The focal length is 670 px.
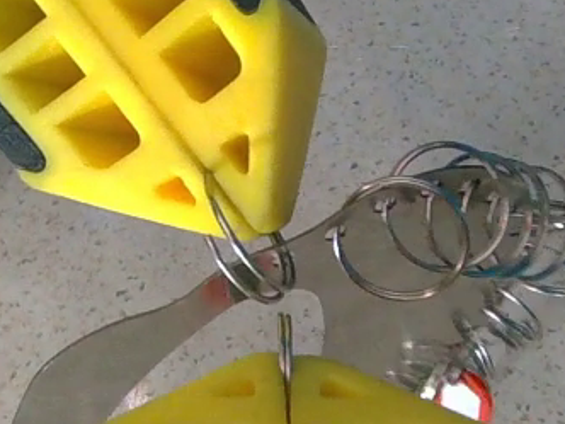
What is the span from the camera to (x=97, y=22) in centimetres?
9.7

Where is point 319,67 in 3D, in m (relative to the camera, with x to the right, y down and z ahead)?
(0.006, -0.025, 0.115)

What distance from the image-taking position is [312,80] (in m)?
0.11

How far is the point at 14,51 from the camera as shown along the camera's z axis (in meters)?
0.10

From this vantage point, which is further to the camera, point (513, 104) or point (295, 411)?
point (513, 104)

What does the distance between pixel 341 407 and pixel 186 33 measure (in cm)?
5.7

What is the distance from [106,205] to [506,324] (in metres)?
0.20

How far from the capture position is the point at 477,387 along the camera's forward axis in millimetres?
253

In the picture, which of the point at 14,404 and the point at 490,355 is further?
the point at 14,404

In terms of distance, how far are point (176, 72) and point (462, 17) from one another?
0.954 ft

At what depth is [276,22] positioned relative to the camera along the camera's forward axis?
0.10 m

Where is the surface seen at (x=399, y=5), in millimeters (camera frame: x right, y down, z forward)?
(66, -117, 368)

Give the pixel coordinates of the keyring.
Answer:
(462,223)

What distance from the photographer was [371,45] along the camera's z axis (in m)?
0.36

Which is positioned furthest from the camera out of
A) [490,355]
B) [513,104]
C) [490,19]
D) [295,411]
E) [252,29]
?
[490,19]

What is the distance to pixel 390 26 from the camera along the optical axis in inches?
14.25

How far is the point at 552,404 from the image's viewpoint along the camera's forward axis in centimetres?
25.1
